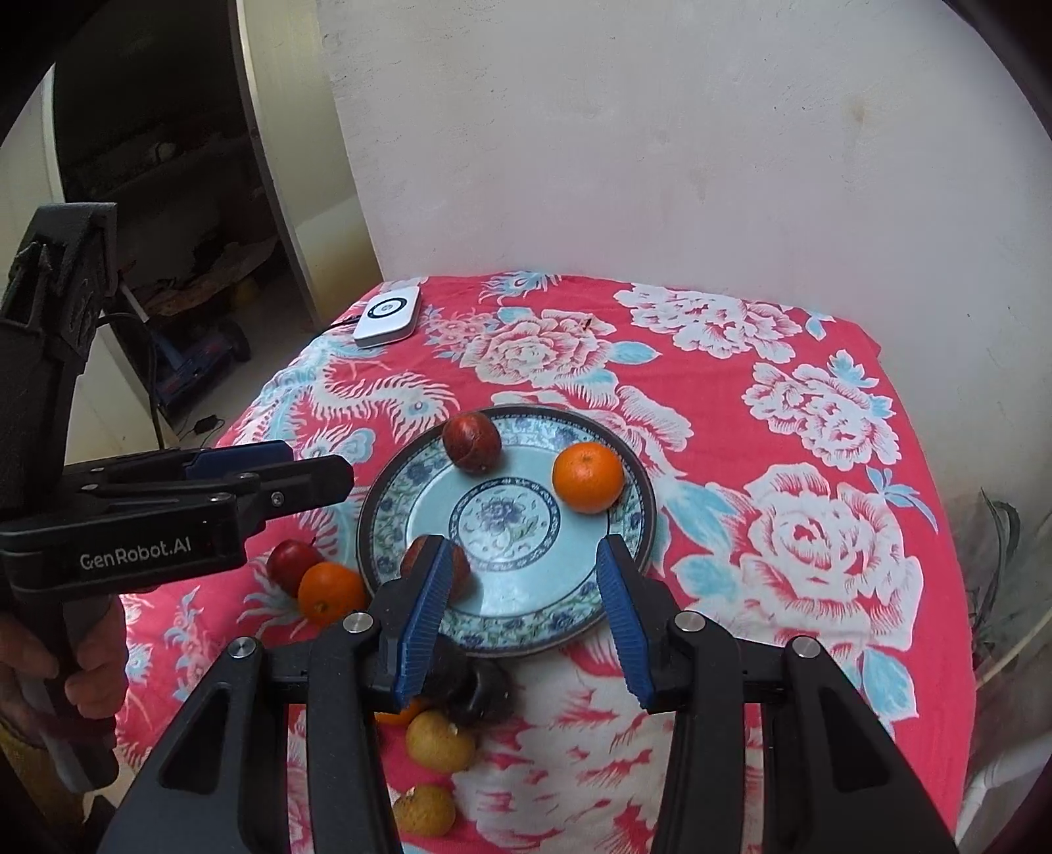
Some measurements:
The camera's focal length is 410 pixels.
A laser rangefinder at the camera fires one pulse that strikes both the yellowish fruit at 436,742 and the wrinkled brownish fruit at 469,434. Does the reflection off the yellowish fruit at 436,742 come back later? no
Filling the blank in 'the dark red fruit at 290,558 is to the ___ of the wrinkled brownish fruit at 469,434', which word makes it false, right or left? right
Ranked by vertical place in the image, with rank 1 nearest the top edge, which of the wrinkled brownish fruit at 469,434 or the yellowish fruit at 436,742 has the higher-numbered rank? the yellowish fruit
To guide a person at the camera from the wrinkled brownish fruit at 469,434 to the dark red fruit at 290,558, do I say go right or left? left
